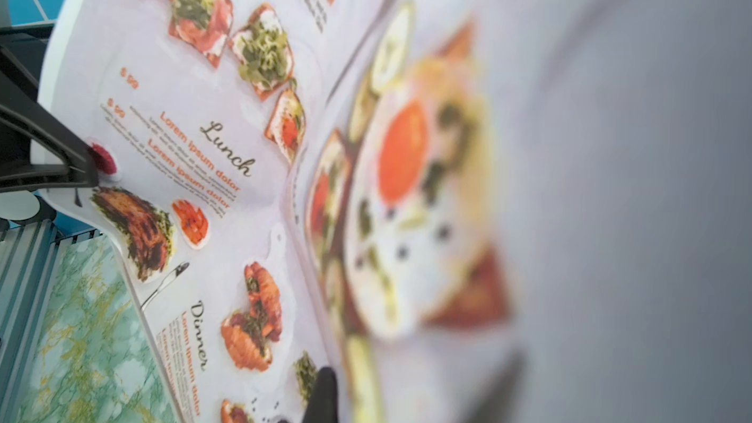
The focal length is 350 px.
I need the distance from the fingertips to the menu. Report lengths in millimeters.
roughly 111 millimeters
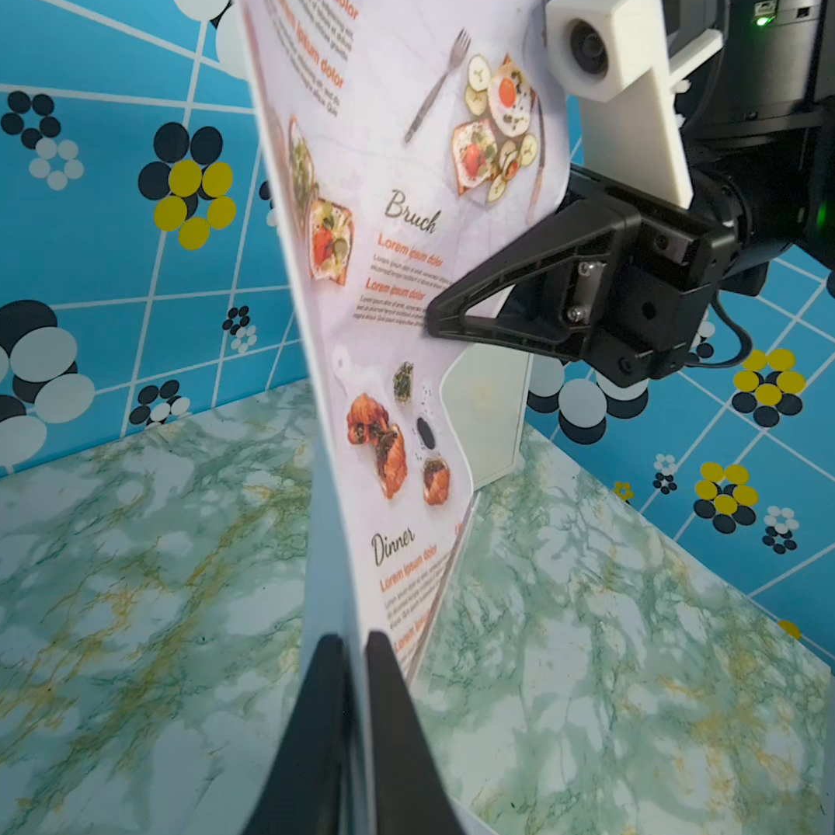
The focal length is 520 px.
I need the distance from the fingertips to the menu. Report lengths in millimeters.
roughly 158 millimeters
